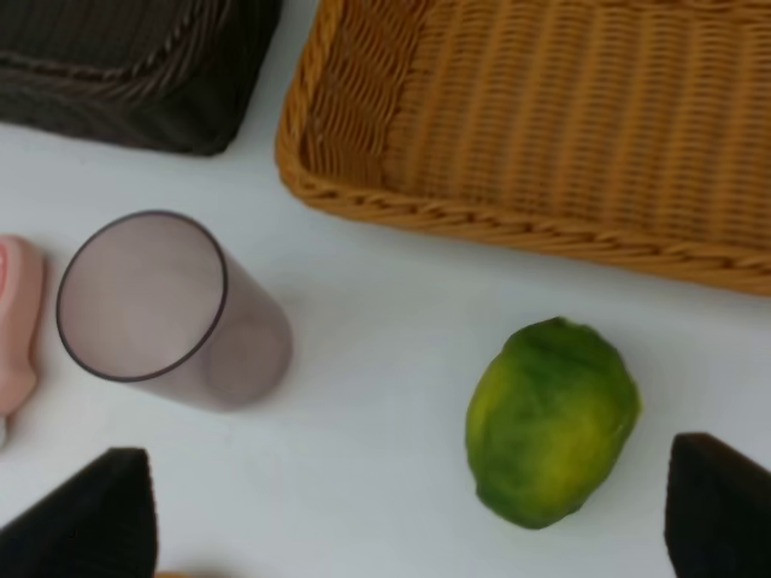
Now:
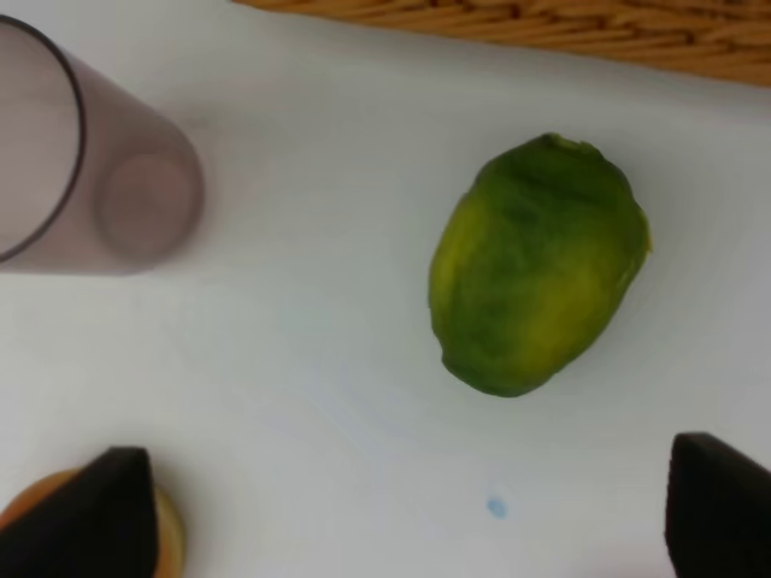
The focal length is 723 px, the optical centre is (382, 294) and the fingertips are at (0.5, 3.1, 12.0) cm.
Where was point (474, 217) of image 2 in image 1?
[501, 373]
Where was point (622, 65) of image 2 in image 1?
[607, 269]
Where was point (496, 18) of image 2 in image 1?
[515, 232]
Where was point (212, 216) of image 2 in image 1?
[295, 371]
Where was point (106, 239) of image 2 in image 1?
[209, 383]
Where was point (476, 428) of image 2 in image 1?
[504, 557]
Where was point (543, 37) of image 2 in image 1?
[549, 246]
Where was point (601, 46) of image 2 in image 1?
[591, 253]
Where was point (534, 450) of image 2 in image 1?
out of view
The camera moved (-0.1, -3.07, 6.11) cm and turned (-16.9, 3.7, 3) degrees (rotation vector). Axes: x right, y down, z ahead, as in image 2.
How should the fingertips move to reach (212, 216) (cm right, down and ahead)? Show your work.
In image 1: (295, 371)
Lens distortion: small
Corrected for the turn = (295, 371) rotated by (16.9, -3.7, -3) degrees = (244, 161)
Parallax in y = 161 - 216 = -55 px
Pixels from centre = 161 - 294 = -133 px
Depth = (focal length * move down - pixels from centre * move ahead) / parallax = (723 * (-3.07) - (-133) * 6.11) / (-55) = (-2219.61 - (-812.63)) / (-55) = -1406.98 / (-55) = 25.6 cm
Right of the camera = (x - centre x) * depth / focal length = (212 - 382) * 25.6 / 723 = -6.0 cm
Down from the camera = (y - centre y) * depth / focal length = (216 - 294) * 25.6 / 723 = -2.8 cm
Offset = (right, down, depth) - fingertips = (-6.0, -2.8, 25.6) - (0.5, 3.1, 12.0) = (-6.5, -5.9, 13.6) cm
Would closing now pinch that exact spot? no
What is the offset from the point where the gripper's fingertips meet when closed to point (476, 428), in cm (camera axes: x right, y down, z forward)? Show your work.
In image 1: (504, 557)
Lens distortion: small
Corrected for the turn = (504, 557) rotated by (16.9, -3.7, -3) degrees = (458, 327)
Parallax in y = 327 - 428 = -101 px
Pixels from centre = 327 - 294 = 33 px
Depth = (focal length * move down - pixels from centre * move ahead) / parallax = (723 * (-3.07) - 33 * 6.11) / (-101) = (-2219.61 - 201.63) / (-101) = -2421.24 / (-101) = 24.0 cm
Right of the camera = (x - centre x) * depth / focal length = (476 - 382) * 24.0 / 723 = 3.1 cm
Down from the camera = (y - centre y) * depth / focal length = (428 - 294) * 24.0 / 723 = 4.4 cm
Offset = (right, down, depth) - fingertips = (3.1, 4.4, 24.0) - (0.5, 3.1, 12.0) = (2.6, 1.3, 12.0) cm
Would closing now pinch that exact spot? no
